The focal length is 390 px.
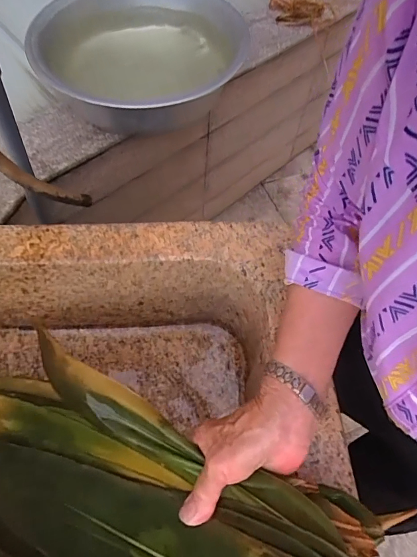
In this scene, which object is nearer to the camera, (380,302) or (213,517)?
(380,302)

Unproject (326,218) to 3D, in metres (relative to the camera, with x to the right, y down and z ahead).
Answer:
(0.099, -0.051, 0.330)

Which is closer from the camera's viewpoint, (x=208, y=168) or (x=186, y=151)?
(x=186, y=151)

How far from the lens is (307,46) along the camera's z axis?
1.08m

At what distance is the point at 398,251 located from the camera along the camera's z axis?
229 mm

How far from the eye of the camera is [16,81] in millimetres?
966

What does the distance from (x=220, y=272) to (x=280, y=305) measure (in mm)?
82

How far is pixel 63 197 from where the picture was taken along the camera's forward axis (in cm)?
51.6

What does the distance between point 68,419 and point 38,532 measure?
94mm

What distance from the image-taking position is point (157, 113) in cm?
73.0

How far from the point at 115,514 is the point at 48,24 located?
90.7cm

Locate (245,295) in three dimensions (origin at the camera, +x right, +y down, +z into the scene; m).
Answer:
(0.044, 0.019, 0.472)

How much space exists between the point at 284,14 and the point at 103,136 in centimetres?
67.6

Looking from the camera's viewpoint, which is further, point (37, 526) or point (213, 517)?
point (37, 526)

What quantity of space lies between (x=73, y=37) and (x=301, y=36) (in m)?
0.61

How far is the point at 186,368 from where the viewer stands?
58.0 centimetres

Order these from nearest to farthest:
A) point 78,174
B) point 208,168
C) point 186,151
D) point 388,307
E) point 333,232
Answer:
point 388,307
point 333,232
point 78,174
point 186,151
point 208,168

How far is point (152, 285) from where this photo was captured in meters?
0.49

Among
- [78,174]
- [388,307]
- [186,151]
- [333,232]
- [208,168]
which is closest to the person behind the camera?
[388,307]

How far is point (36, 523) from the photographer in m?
0.36

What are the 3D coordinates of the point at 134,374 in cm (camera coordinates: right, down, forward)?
(-10.8, 13.7, 57.5)

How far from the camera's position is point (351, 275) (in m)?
0.33

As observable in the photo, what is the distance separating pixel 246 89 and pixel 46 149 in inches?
21.86
